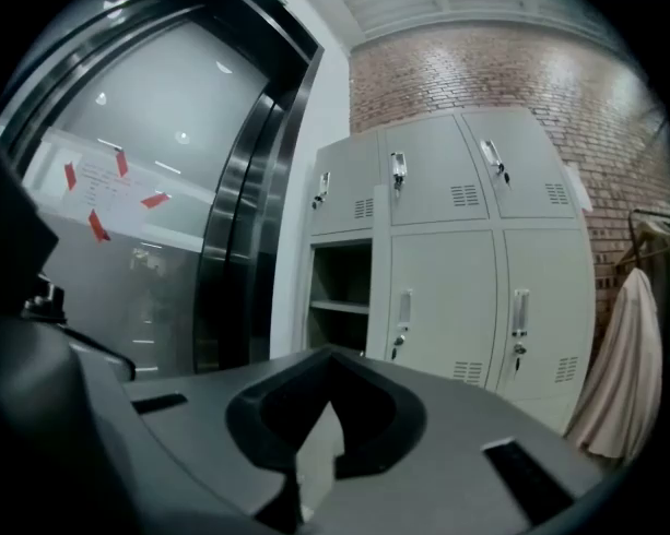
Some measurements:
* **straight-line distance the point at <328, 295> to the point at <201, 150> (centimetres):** 79
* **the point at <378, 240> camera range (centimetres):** 46
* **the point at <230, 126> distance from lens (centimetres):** 52
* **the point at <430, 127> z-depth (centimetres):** 42
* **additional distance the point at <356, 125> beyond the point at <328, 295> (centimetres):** 45
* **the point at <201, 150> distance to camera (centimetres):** 44
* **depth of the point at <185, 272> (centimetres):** 44
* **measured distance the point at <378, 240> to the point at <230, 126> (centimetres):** 82
